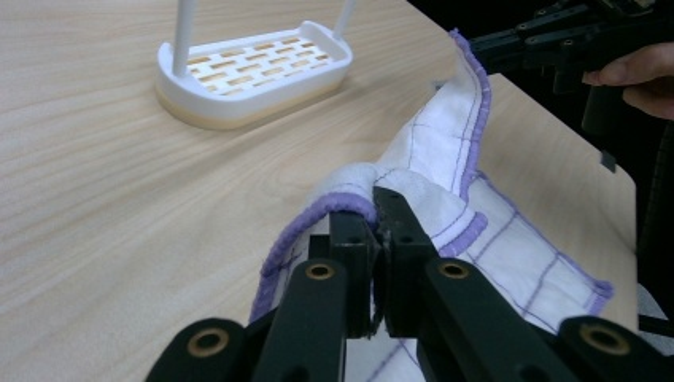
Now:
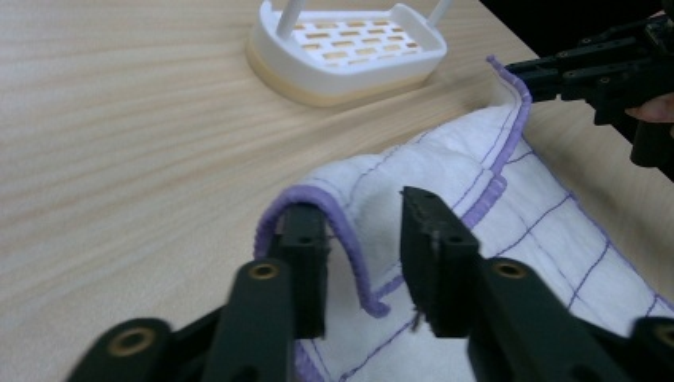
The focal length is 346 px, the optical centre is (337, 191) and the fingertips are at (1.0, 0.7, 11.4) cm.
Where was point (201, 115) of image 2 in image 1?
[110, 154]
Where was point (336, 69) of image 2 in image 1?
[239, 94]
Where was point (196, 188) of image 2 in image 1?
[106, 219]
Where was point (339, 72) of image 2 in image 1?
[240, 98]
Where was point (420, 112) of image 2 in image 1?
[330, 119]
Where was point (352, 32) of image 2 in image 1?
[259, 55]
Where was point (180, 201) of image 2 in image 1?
[91, 232]
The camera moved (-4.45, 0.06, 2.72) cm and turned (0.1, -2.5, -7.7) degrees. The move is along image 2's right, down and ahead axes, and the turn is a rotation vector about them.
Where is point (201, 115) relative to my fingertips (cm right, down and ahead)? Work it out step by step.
Match in image 1: (110, 154)
Lens distortion: small
Without the rotation = (110, 154) rotated by (-0.1, 2.5, 7.7) degrees = (138, 127)
Shift in x = 138 − 201 = -63 px
Pixels from centre = 138 − 337 = -199 px
Depth = (focal length × move right − pixels from centre × move ahead) ÷ shift = (346 × (-4.45) − (-199) × 2.72) ÷ (-63) = (-1539.7 − (-541.28)) ÷ (-63) = -998.42 ÷ (-63) = 15.8 cm
Right of the camera = (x − centre x) × depth ÷ focal length = (201 − 337) × 15.8 ÷ 346 = -6.2 cm
Down from the camera = (y − centre y) × depth ÷ focal length = (115 − 191) × 15.8 ÷ 346 = -3.5 cm
From the fingertips = (right, down, depth) − fingertips = (-6.2, -3.5, 15.8) − (1.0, 0.7, 11.4) = (-7.2, -4.2, 4.4) cm
If I closed now, would that point be between the fingertips? no
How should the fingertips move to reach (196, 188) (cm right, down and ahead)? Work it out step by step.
Match in image 1: (106, 219)
Lens distortion: small
Without the rotation = (106, 219) rotated by (-0.1, 2.5, 7.7) degrees = (126, 189)
Shift in x = 126 − 196 = -70 px
Pixels from centre = 126 − 337 = -211 px
Depth = (focal length × move right − pixels from centre × move ahead) ÷ shift = (346 × (-4.45) − (-211) × 2.72) ÷ (-70) = (-1539.7 − (-573.92)) ÷ (-70) = -965.78 ÷ (-70) = 13.8 cm
Right of the camera = (x − centre x) × depth ÷ focal length = (196 − 337) × 13.8 ÷ 346 = -5.6 cm
Down from the camera = (y − centre y) × depth ÷ focal length = (188 − 191) × 13.8 ÷ 346 = -0.1 cm
From the fingertips = (right, down, depth) − fingertips = (-5.6, -0.1, 13.8) − (1.0, 0.7, 11.4) = (-6.6, -0.8, 2.4) cm
If I closed now, would that point be between the fingertips? no
